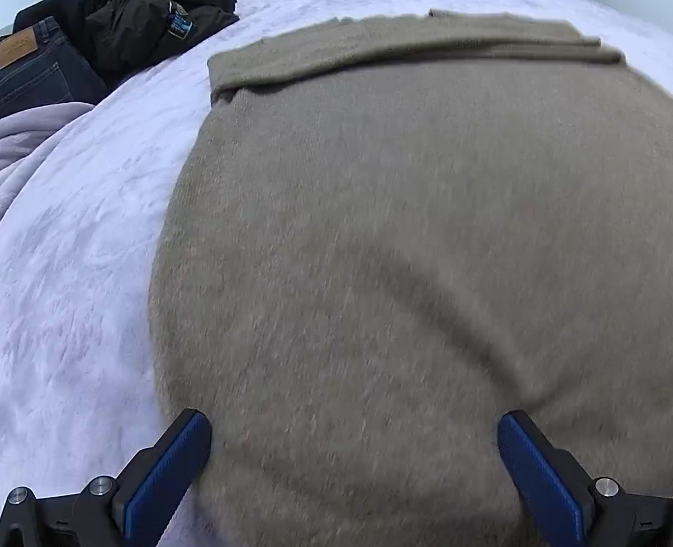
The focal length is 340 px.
From the lens, the lavender bed cover at (57, 279) is about 156 millimeters away.
The estimated depth of the spot at pixel (322, 335) from the camera is 109 millimeters.
Measured from the camera, the spot at pixel (309, 263) is 126 millimeters away.
Seen from the camera, the spot at pixel (335, 469) lies at a depth of 84 millimeters.
